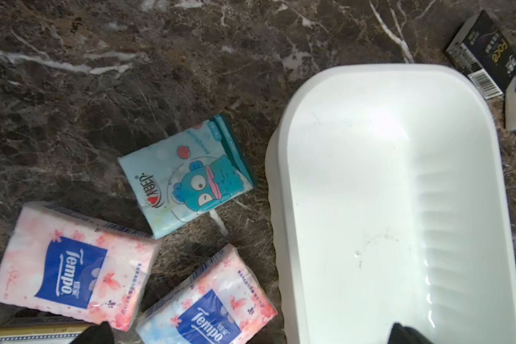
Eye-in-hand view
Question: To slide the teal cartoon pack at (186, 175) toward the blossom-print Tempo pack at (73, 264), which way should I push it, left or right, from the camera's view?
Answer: Left

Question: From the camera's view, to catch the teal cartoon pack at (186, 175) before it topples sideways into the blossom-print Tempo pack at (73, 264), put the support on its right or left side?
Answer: Left

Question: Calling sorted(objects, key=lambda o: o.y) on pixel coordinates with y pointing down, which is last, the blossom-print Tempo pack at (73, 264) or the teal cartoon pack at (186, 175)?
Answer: The blossom-print Tempo pack

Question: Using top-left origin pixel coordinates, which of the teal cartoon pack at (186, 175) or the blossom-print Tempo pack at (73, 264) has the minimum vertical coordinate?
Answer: The teal cartoon pack

